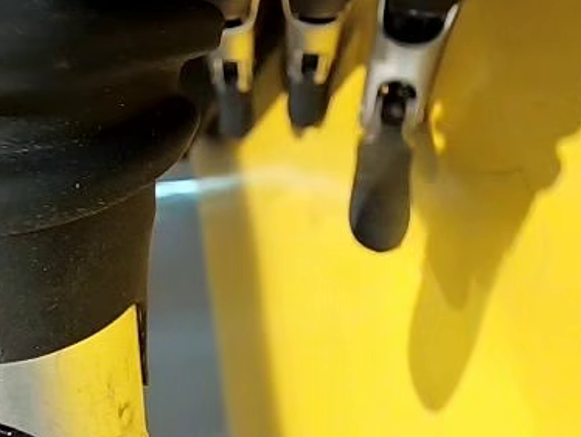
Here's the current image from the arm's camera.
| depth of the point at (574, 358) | 15 centimetres |
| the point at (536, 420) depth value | 16 centimetres |
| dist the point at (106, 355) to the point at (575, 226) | 13 centimetres |
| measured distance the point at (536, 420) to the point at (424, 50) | 12 centimetres |
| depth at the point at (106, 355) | 8 centimetres |
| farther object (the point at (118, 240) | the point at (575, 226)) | the point at (575, 226) |
